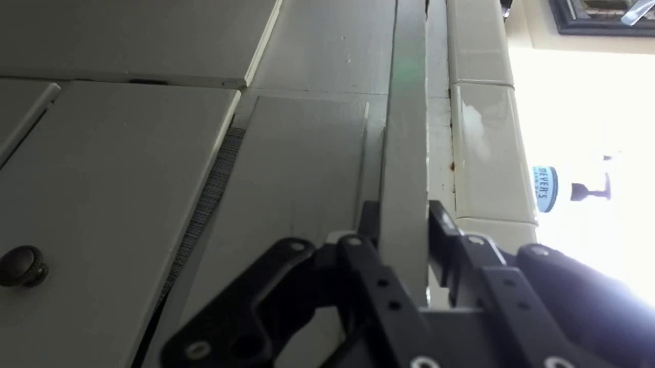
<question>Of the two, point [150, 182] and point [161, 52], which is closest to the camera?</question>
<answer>Point [150, 182] is closer.</answer>
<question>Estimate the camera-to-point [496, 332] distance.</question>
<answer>It's roughly 8.8 cm from the lens.</answer>
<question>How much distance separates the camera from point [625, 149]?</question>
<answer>Estimated at 133.3 cm.</answer>
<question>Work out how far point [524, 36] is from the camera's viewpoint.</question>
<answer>178.3 cm.</answer>
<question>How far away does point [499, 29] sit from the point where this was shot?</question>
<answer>43.7 cm from the camera.</answer>
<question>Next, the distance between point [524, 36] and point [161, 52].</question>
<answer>I get 183.6 cm.</answer>
